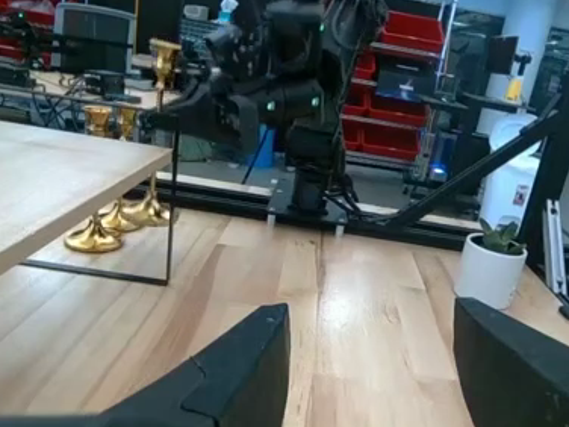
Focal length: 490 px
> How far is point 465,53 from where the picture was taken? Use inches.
172.5 inches
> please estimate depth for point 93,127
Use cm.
57.2 centimeters
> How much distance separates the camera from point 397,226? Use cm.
77.0 centimeters
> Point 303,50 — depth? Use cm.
55.6 centimeters
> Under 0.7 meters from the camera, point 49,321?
yes
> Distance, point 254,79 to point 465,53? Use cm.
438.0 centimeters
